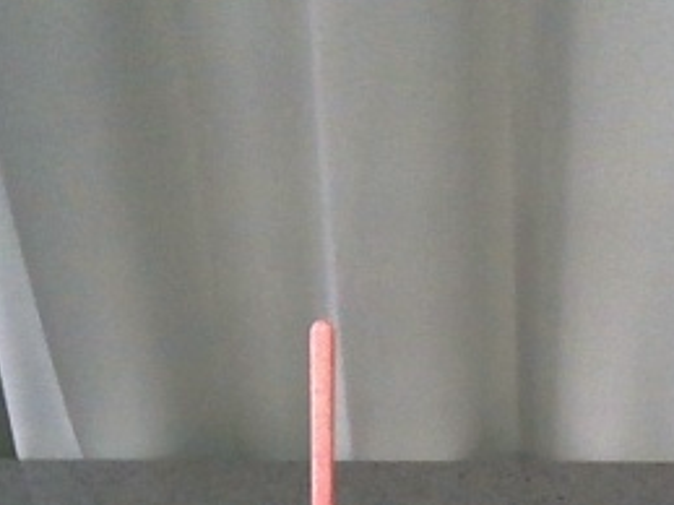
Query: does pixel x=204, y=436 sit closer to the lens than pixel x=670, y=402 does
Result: no
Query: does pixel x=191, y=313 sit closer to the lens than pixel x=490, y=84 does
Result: no
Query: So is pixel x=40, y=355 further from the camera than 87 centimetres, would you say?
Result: no
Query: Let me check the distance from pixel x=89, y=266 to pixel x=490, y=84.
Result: around 24.7 centimetres
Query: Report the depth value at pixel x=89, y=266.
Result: around 61.3 centimetres
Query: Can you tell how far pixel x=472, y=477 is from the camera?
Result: around 61.2 centimetres
